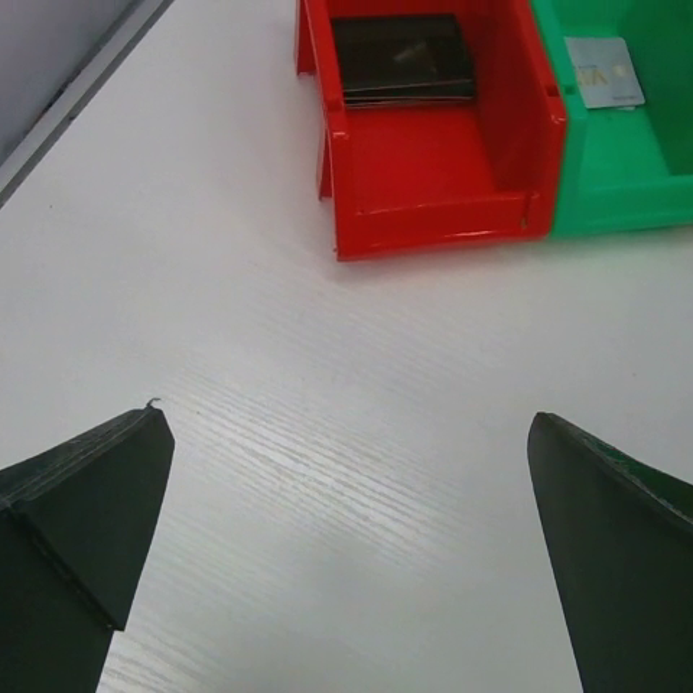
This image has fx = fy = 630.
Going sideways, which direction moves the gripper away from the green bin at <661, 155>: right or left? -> left
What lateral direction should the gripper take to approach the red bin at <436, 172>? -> right
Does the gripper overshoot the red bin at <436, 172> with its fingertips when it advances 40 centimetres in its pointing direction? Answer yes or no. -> yes
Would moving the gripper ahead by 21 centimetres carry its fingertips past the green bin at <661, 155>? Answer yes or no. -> no
